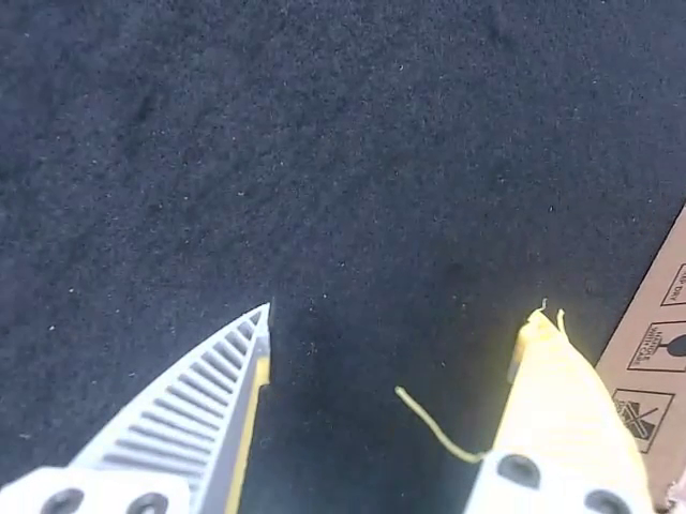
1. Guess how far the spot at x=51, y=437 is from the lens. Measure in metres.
0.140 metres
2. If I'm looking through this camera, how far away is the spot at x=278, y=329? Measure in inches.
6.4 inches
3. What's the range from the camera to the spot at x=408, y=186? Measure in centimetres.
18.3 centimetres
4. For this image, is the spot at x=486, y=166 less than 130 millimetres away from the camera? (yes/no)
No
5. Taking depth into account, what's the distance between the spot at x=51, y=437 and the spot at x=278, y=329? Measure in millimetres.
71 millimetres
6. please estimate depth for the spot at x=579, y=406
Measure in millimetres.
92 millimetres
